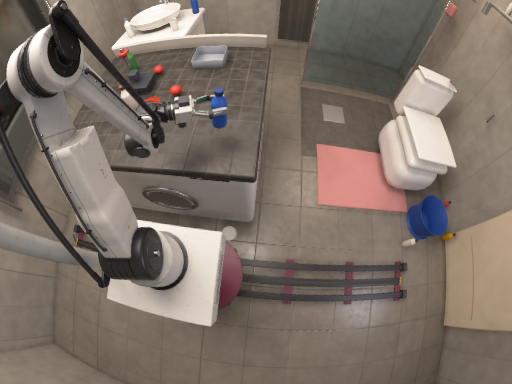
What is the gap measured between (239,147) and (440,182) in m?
2.105

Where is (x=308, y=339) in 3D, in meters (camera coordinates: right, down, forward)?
(0.364, 1.022, 1.262)

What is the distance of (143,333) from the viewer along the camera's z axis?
124.4 cm

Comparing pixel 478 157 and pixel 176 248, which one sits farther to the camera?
pixel 478 157

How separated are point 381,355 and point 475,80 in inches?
96.10

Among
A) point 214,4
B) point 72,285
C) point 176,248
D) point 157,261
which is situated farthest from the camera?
point 214,4

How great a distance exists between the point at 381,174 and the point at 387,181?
0.106 metres

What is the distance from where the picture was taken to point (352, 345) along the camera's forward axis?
1227 mm

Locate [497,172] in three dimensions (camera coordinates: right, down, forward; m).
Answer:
(1.846, -0.149, 0.946)

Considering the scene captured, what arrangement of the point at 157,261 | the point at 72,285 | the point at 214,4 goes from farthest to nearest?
the point at 214,4, the point at 72,285, the point at 157,261

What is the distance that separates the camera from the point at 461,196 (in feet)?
4.486

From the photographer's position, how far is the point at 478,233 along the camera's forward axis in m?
1.078

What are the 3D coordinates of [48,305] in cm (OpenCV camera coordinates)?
(-188.0, 102.8, 116.7)

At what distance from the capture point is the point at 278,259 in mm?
1477

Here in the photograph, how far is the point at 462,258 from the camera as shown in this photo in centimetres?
121.0

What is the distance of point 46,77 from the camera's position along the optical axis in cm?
16.7

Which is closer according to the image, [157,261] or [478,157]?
[157,261]

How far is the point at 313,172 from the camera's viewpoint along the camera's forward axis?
172.4 cm

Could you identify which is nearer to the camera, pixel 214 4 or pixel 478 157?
pixel 478 157

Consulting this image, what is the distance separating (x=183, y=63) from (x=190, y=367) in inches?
77.52

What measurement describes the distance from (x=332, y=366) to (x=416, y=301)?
33.82 inches

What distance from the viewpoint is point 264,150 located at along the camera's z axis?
1.793 meters

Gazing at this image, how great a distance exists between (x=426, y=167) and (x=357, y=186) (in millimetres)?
592
